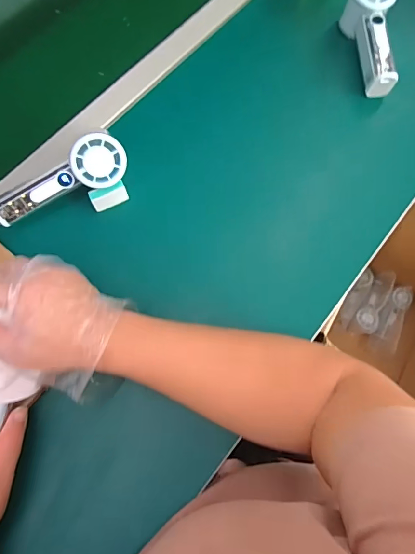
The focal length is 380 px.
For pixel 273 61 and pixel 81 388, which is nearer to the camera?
pixel 81 388

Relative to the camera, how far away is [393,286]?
1.03 metres

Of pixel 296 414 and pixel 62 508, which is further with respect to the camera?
pixel 62 508

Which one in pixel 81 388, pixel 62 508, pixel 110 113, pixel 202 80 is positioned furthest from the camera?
pixel 202 80

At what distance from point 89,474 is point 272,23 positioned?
62.0 cm

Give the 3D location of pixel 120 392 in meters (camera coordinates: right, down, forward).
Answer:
(-0.086, 0.110, 0.381)

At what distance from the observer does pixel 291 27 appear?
53.7cm

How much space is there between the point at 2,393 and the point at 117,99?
36.8cm

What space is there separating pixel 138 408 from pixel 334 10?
60.0 cm

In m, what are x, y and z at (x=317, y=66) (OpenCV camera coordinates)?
(0.161, -0.310, 0.536)

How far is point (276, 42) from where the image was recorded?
21.16 inches

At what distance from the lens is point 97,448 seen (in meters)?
0.37

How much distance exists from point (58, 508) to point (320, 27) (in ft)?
2.21

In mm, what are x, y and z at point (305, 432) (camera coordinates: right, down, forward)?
(75, 118, 308)

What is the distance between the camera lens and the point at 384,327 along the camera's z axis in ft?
3.45

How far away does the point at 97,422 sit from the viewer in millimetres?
374

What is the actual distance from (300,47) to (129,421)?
1.794 ft

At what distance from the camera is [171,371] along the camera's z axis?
340mm

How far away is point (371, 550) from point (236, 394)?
146 millimetres

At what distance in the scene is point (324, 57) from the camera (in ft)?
1.75

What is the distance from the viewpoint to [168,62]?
50.5 centimetres

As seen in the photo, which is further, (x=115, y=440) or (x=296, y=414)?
(x=115, y=440)

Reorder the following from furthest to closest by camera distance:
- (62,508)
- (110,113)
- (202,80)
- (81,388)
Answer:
(202,80)
(110,113)
(62,508)
(81,388)
